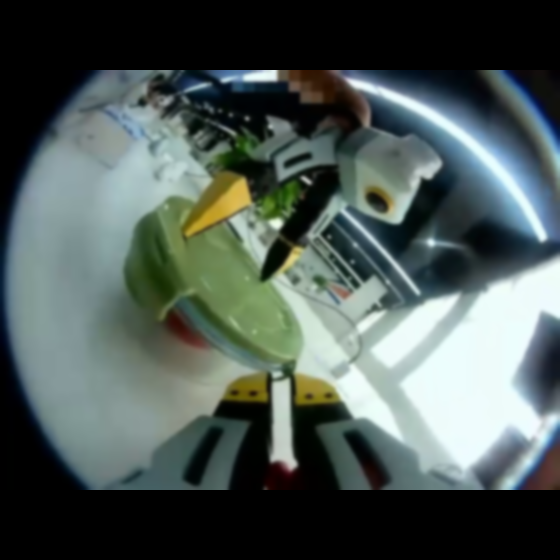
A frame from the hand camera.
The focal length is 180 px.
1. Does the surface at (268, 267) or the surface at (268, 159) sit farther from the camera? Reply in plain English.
The surface at (268, 267) sits farther back.
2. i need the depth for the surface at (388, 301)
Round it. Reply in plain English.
533 centimetres, roughly.
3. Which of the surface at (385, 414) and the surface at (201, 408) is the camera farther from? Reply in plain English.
The farther one is the surface at (385, 414).
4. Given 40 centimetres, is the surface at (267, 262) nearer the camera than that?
Yes.
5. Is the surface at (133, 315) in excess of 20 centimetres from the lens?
No.
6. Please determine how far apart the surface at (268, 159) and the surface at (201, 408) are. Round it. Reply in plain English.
roughly 17 centimetres
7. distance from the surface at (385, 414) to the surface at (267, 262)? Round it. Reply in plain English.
I get 88 centimetres.
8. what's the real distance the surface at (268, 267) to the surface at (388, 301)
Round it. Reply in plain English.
That's roughly 605 centimetres.
